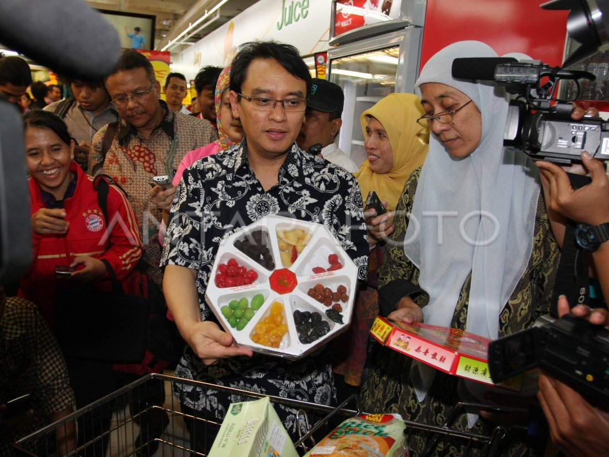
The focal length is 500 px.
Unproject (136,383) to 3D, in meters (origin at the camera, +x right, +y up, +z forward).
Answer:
(-0.39, -0.36, 1.17)

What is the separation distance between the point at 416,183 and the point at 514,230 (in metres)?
0.41

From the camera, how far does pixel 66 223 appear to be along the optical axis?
7.15 feet

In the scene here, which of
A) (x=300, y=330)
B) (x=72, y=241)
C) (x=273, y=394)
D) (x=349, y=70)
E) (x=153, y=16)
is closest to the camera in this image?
(x=300, y=330)

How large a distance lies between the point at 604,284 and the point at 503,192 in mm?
463

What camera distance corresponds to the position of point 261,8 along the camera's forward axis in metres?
8.54

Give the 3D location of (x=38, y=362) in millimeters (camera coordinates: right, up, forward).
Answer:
(-1083, -547, 2040)

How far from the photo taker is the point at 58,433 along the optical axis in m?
1.80

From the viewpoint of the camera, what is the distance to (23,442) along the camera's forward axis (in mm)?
1012

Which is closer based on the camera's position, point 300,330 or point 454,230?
point 300,330

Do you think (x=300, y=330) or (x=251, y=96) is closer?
(x=300, y=330)

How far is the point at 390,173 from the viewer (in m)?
2.63

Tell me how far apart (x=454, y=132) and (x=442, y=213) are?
0.28 m

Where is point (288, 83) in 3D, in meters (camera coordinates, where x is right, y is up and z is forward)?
(-0.05, 0.45, 1.55)

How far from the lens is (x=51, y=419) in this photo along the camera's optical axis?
6.72 ft

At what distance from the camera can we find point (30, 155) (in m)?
2.26

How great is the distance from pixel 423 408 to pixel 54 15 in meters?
1.63

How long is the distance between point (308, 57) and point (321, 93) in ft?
11.7

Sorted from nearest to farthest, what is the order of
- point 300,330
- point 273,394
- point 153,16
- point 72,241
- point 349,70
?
point 300,330 → point 273,394 → point 72,241 → point 349,70 → point 153,16

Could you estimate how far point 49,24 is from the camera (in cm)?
40

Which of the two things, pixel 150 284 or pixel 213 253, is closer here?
pixel 213 253

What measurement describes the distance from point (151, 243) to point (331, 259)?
151 centimetres

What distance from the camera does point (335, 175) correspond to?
1635 mm
